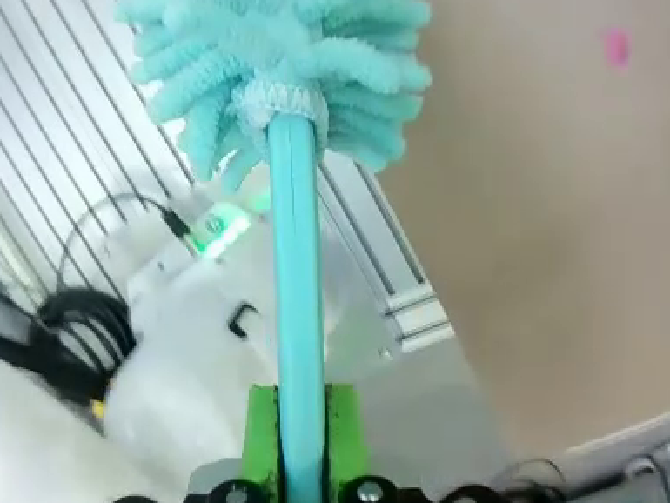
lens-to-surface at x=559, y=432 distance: 44.4 centimetres
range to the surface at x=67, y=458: 27.3 centimetres
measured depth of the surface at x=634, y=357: 40.7 centimetres
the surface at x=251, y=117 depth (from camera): 12.6 centimetres
